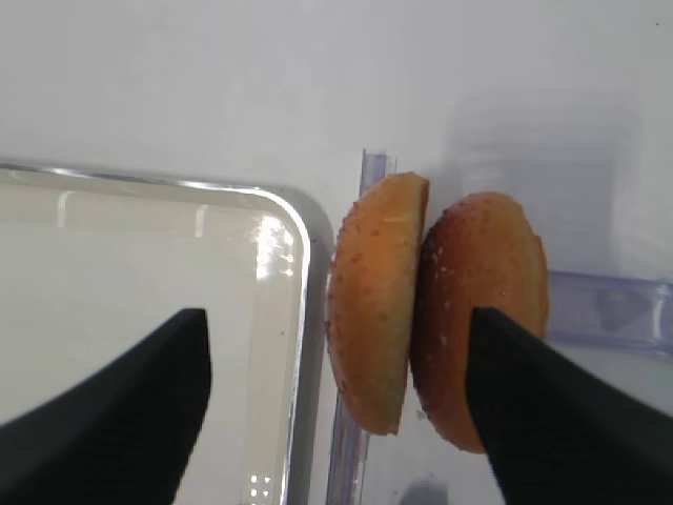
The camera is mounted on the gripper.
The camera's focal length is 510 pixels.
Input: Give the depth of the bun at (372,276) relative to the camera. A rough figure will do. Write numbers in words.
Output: fifteen centimetres
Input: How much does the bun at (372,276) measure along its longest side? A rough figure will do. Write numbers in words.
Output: eight centimetres
